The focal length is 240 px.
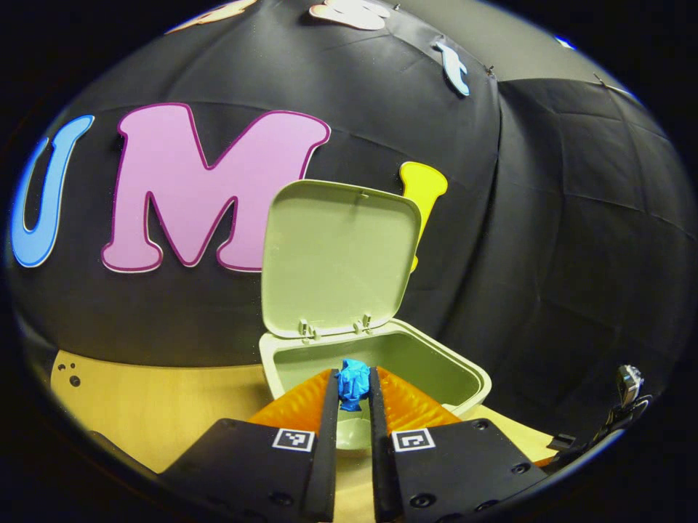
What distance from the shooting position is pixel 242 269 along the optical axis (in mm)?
352

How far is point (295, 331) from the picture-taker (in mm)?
243

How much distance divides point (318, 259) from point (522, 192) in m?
0.509

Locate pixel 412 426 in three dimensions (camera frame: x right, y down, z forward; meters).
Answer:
(0.026, 0.077, 0.070)

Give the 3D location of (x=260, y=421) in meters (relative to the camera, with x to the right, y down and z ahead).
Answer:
(-0.039, 0.078, 0.072)

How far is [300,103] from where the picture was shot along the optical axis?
29.6 cm

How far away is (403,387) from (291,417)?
0.208 feet

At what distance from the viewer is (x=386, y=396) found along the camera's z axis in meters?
0.100

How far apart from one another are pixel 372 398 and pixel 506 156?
63.4cm

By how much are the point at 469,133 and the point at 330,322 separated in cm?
53.9

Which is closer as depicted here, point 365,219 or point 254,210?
point 365,219

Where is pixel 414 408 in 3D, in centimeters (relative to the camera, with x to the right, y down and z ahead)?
(3.1, 7.8, 8.5)

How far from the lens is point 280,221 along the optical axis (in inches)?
7.89

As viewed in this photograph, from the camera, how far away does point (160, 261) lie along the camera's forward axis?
279 millimetres

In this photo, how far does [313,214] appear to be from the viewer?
0.211 meters

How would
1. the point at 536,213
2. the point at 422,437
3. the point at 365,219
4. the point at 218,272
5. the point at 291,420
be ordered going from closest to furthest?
the point at 422,437 < the point at 291,420 < the point at 365,219 < the point at 218,272 < the point at 536,213

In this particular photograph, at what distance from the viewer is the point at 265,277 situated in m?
0.212

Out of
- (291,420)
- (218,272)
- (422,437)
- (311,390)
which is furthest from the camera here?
(218,272)

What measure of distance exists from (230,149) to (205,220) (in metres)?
0.126

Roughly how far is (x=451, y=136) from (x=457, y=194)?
15.1 centimetres

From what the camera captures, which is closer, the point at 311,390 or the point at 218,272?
the point at 311,390

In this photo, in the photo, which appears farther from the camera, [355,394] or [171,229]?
[171,229]

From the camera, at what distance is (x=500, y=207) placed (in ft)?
1.527
